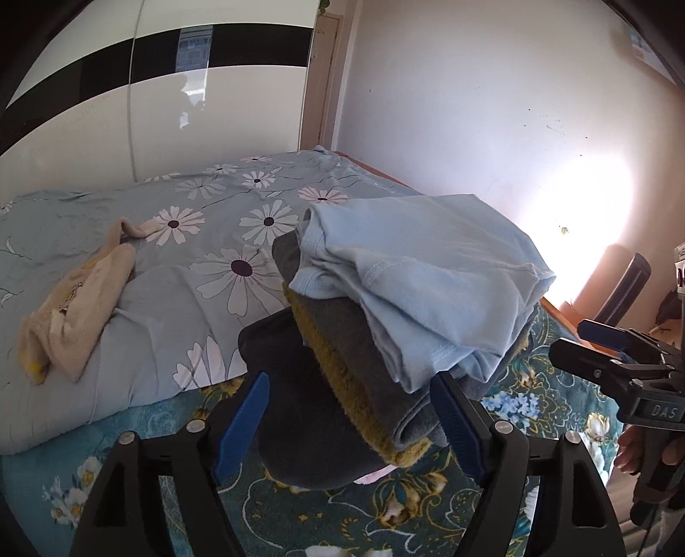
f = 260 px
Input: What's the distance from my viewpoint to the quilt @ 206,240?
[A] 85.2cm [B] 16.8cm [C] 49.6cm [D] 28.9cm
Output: [C]
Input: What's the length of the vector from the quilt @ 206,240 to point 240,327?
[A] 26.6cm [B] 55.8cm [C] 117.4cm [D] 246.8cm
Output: [A]
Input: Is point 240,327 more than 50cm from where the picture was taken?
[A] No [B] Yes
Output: [A]
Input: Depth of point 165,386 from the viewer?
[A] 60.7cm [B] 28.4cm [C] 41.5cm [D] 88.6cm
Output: [B]
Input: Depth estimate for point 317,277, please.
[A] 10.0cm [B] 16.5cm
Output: [B]
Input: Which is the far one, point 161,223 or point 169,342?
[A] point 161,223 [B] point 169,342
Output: [A]
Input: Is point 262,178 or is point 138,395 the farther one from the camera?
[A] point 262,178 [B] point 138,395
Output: [A]
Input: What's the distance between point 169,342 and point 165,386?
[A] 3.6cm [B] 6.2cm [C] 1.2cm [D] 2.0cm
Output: [B]
